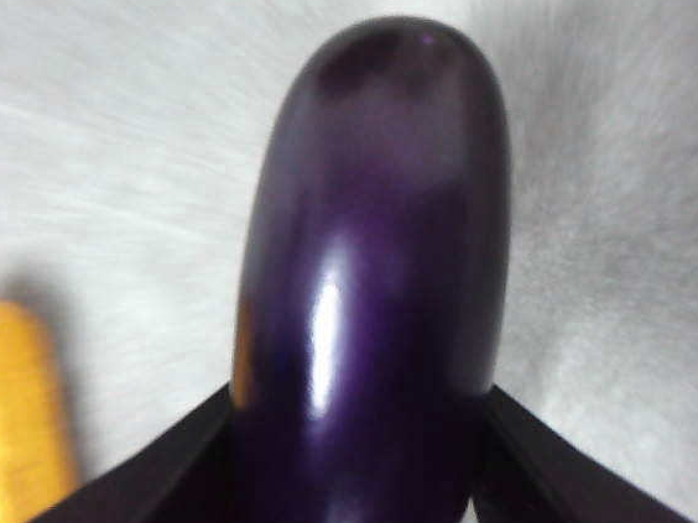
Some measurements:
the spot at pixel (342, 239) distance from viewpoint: 2.9 in
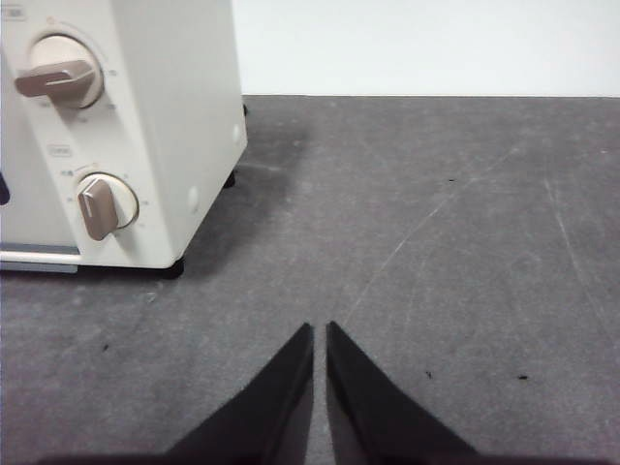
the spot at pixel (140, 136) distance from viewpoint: 9.3 in
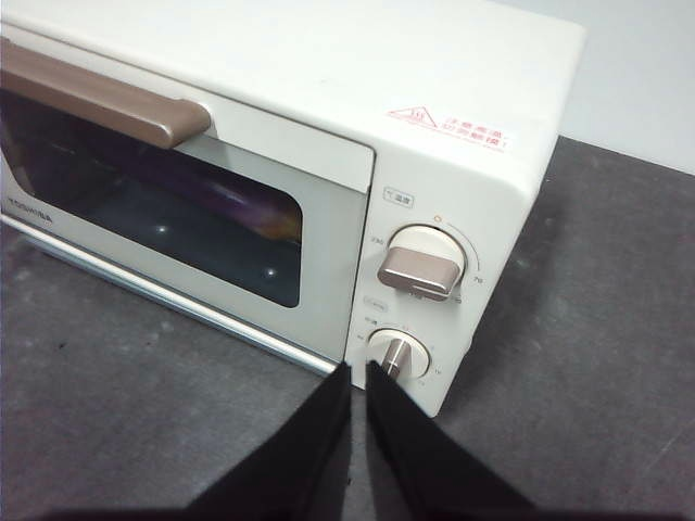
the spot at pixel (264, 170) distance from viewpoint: 9.1 in
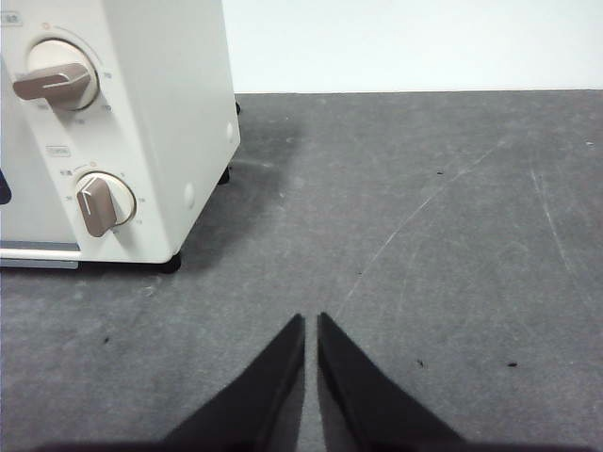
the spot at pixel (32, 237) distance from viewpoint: 11.5 in
